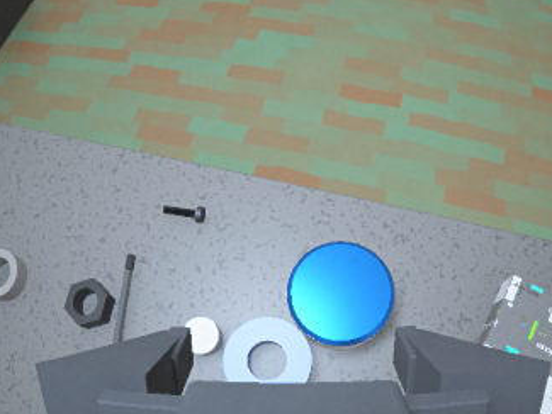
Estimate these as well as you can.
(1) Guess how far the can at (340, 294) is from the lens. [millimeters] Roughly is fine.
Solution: 361 mm.
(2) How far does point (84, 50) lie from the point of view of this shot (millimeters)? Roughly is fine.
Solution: About 1583 mm.
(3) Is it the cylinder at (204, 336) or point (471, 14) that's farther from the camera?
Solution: That would be point (471, 14).
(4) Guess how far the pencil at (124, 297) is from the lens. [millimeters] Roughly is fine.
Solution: Roughly 402 mm.
